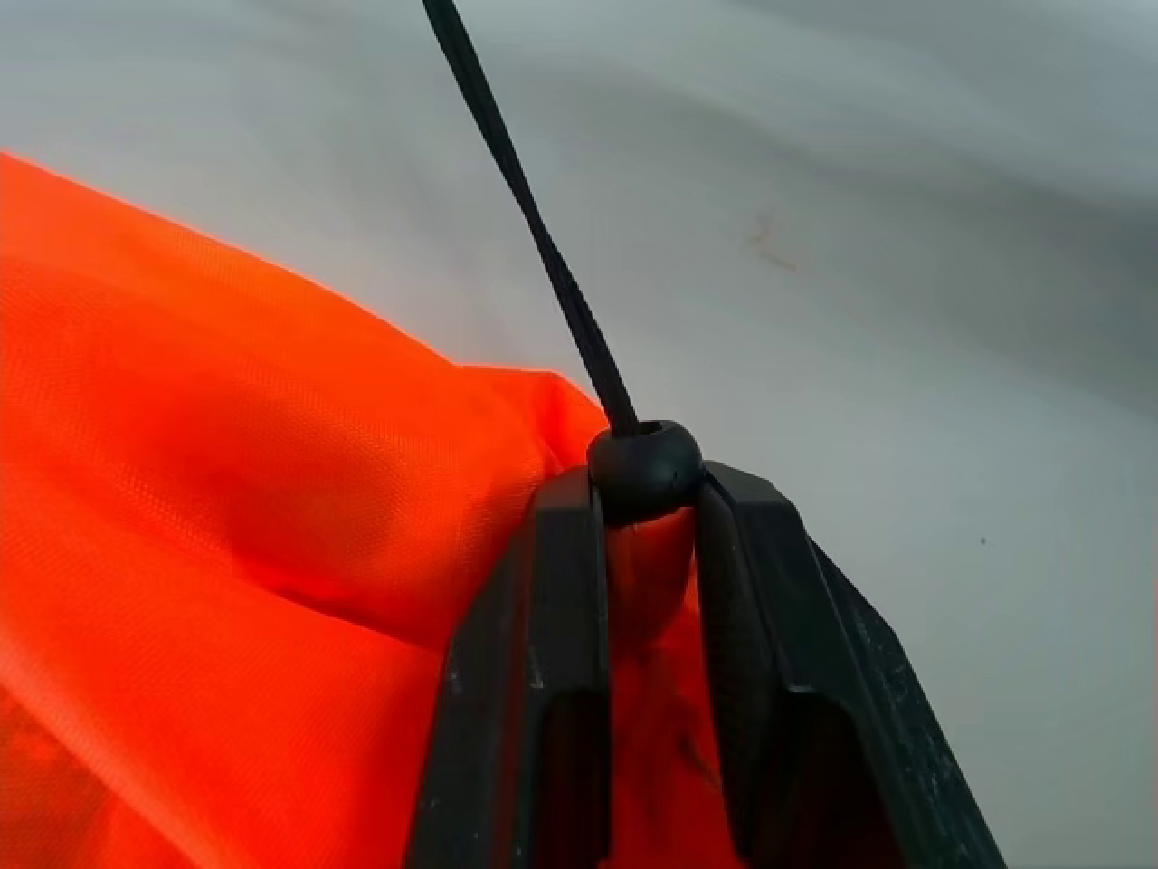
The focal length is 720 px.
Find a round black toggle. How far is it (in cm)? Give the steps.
Position in the image: (648, 471)
Endpoints: (594, 483), (700, 458)
Apparent span = √((700 − 594)² + (483 − 458)²) = 109 px
Real span ≈ 1.4 cm
Distance from the camera = focal length × real span / apparent span = 720 × 1.4 / 109 = 9.2 cm
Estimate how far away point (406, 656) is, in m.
0.084
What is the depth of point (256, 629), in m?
0.081
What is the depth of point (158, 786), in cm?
7.0
